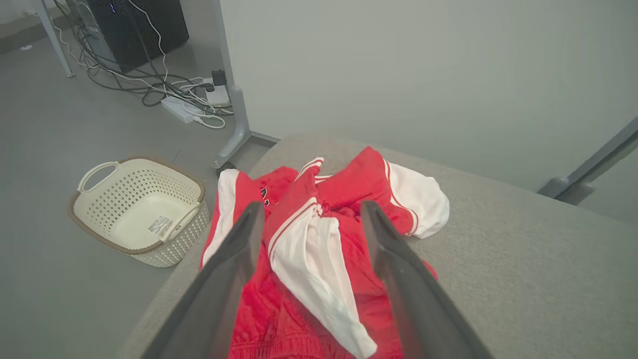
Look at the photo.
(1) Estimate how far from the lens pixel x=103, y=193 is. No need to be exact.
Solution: Around 63 cm.
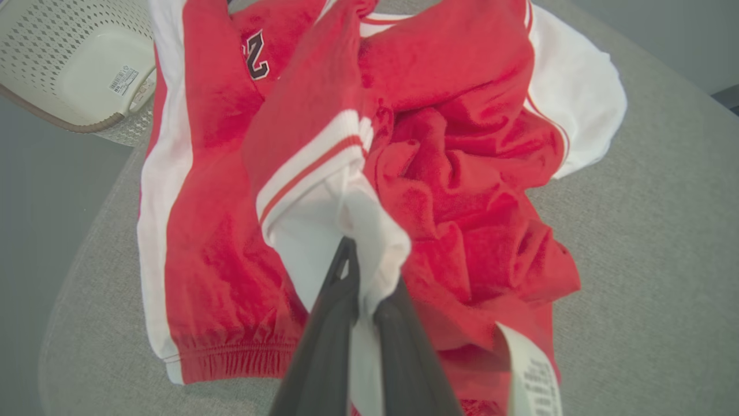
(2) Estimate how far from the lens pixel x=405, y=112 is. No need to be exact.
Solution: Around 15 cm.
